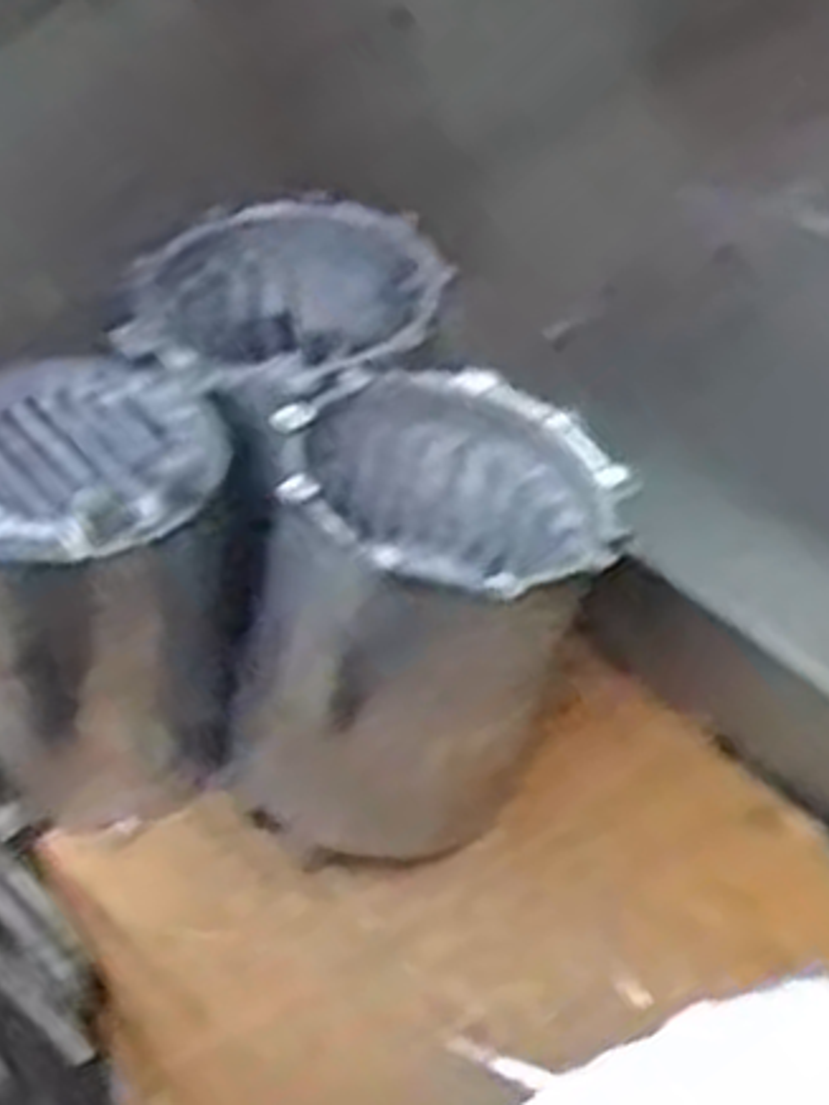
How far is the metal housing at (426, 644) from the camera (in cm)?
56.5
